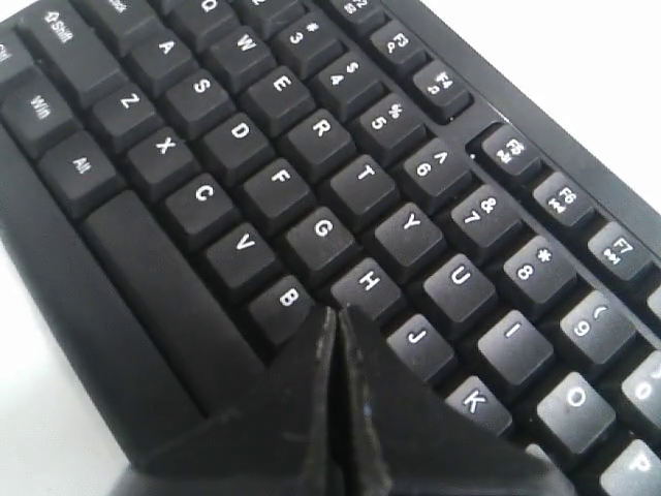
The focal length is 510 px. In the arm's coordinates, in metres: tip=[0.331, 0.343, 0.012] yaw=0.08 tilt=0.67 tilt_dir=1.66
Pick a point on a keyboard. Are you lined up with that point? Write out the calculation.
Keyboard: at (223, 165)
Going straight down, the gripper lands at: (336, 371)
Error right in the picture ≈ -0.033 m
Error up in the picture ≈ 0.056 m
Picture right, in the arm's axes = (cos(yaw), sin(yaw)) = (cos(0.08), sin(0.08)) = (0.997, 0.080)
Picture up, in the arm's axes = (-sin(yaw), cos(yaw)) = (-0.080, 0.997)
Move = error right * picture right + error up * picture up = -0.033 * (0.997, 0.080) + 0.056 * (-0.080, 0.997) = (-0.037, 0.053) m
Target = tip + move = (0.331, 0.343) + (-0.037, 0.053) = (0.294, 0.396) m
Distance to move = sqrt((-0.037)^2 + 0.053^2) = 0.065 m
Lined up (within 0.02 m)? 0.065 >= 0.02, so no
